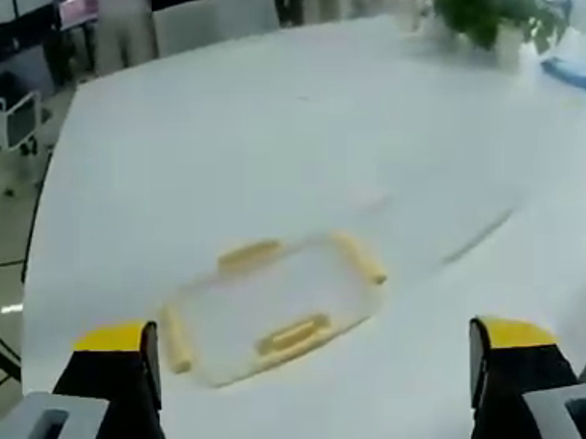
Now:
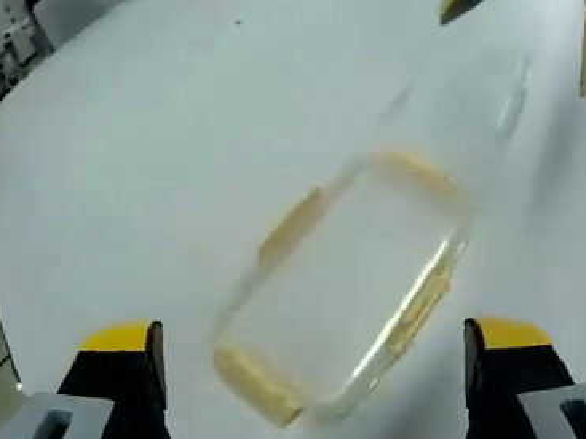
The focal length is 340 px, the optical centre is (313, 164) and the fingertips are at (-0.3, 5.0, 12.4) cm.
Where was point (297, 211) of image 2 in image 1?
[254, 247]
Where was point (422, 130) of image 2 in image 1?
[381, 230]
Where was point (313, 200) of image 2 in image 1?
[270, 246]
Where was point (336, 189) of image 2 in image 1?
[295, 247]
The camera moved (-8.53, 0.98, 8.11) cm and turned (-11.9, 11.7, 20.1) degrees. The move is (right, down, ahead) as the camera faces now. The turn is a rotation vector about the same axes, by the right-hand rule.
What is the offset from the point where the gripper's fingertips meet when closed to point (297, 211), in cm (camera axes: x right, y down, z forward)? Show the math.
Match in image 1: (254, 247)
Lens distortion: small
Corrected for the turn = (254, 247) rotated by (11.9, -11.7, -20.1) degrees = (205, 206)
Parallax in x = 205 - 297 = -92 px
Pixels from centre = 205 - 313 = -108 px
Depth = (focal length * move right - pixels from centre * move ahead) / parallax = (340 * (-8.53) - (-108) * 8.11) / (-92) = (-2900.2 - (-875.88)) / (-92) = -2024.32 / (-92) = 22.0 cm
Right of the camera = (x - centre x) * depth / focal length = (297 - 313) * 22.0 / 340 = -1.0 cm
Down from the camera = (y - centre y) * depth / focal length = (211 - 164) * 22.0 / 340 = 3.0 cm
Offset = (right, down, depth) - fingertips = (-1.0, 3.0, 22.0) - (-0.3, 5.0, 12.4) = (-0.7, -2.0, 9.6) cm
Would closing now pinch that exact spot? no
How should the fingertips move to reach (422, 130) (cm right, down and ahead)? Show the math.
Match in image 1: (381, 230)
Lens distortion: small
Corrected for the turn = (381, 230) rotated by (11.9, -11.7, -20.1) degrees = (317, 145)
Parallax in x = 317 - 422 = -105 px
Pixels from centre = 317 - 313 = 4 px
Depth = (focal length * move right - pixels from centre * move ahead) / parallax = (340 * (-8.53) - 4 * 8.11) / (-105) = (-2900.2 - 32.44) / (-105) = -2932.64 / (-105) = 27.9 cm
Right of the camera ≈ 9.3 cm
Down from the camera ≈ -3.0 cm
Offset = (right, down, depth) - fingertips = (9.3, -3.0, 27.9) - (-0.3, 5.0, 12.4) = (9.6, -8.0, 15.5) cm
Would closing now pinch that exact spot? no
